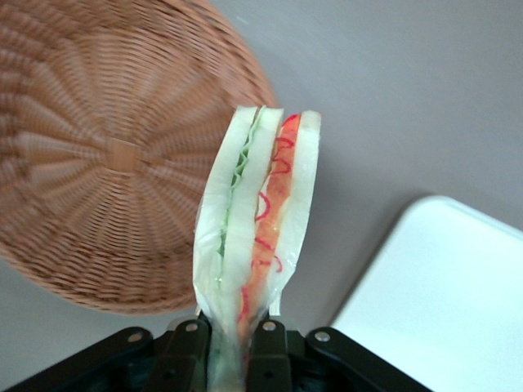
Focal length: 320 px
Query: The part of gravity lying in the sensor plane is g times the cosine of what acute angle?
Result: 73 deg
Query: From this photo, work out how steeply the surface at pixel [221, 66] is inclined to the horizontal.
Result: 65 deg
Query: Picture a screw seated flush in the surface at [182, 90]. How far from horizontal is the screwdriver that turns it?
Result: 89 deg
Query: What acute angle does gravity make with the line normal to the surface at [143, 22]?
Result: 67 deg
